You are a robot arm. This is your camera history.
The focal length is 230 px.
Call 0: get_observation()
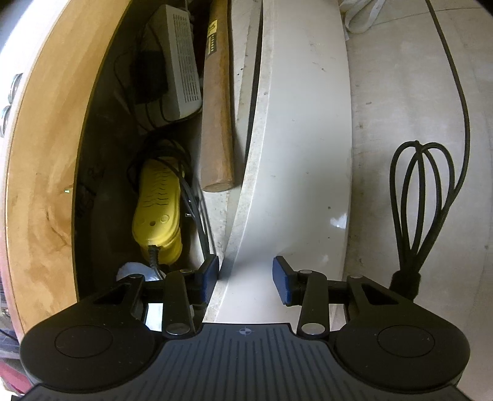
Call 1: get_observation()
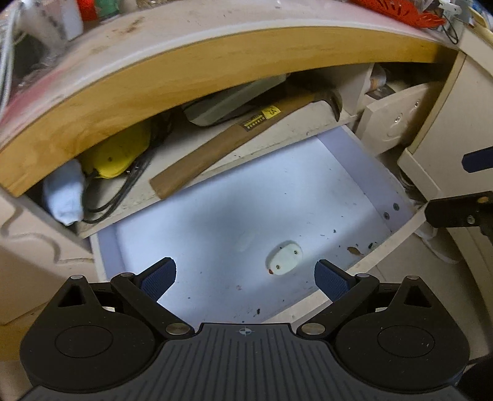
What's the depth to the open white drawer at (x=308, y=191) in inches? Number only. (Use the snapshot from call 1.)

14.2

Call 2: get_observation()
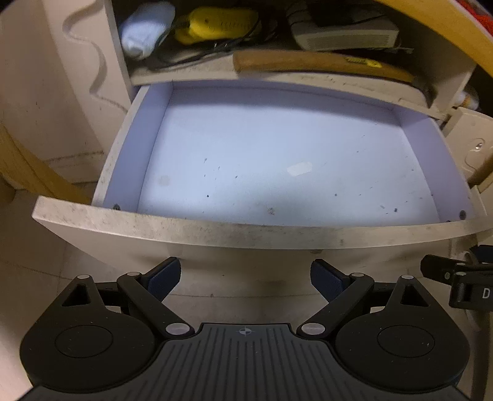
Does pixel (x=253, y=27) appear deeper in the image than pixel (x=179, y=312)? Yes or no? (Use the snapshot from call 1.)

no

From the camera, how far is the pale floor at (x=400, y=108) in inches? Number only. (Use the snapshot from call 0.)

8.9

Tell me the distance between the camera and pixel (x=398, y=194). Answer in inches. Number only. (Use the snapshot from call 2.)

10.2

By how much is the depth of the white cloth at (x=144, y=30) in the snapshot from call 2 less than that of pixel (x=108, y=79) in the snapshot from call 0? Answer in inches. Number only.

3.6

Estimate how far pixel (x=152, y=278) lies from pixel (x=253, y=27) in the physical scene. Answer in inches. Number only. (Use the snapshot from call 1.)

7.2

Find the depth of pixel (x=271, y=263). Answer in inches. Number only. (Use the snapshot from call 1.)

11.2

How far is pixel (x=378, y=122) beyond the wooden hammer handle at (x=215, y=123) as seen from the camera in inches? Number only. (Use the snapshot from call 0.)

3.3

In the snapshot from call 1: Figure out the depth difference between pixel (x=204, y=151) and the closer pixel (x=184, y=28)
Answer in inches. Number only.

5.1

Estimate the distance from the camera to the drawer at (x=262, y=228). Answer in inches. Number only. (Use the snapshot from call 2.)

4.9

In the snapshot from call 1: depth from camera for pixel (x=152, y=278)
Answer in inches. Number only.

4.2

